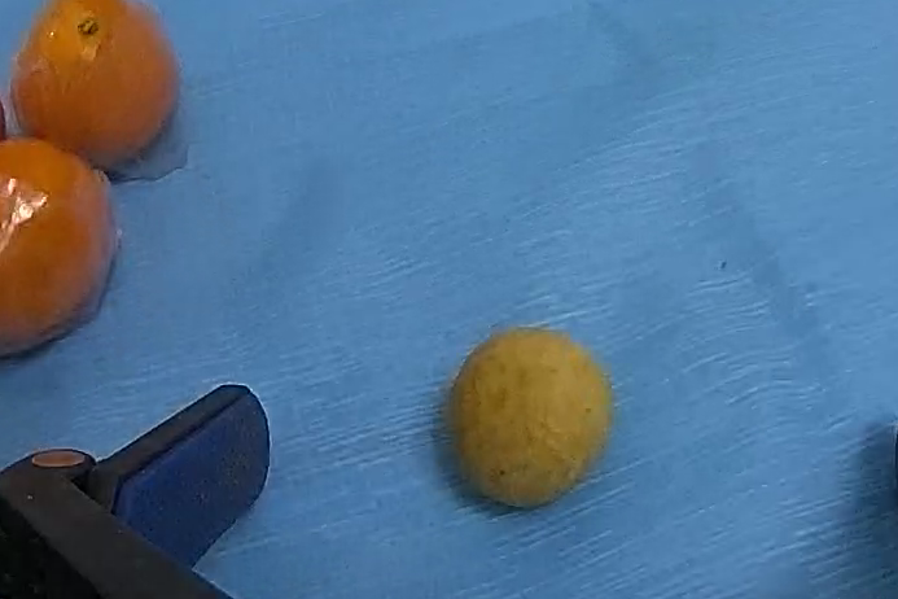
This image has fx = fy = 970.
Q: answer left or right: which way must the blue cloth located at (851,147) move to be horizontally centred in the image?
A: left
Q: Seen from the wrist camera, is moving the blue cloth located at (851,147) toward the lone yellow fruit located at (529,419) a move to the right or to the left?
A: left
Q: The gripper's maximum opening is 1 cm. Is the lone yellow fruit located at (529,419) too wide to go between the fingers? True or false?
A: true
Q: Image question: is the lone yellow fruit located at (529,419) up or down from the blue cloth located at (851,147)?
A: down
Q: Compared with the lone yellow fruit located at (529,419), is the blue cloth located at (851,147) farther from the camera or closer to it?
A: farther
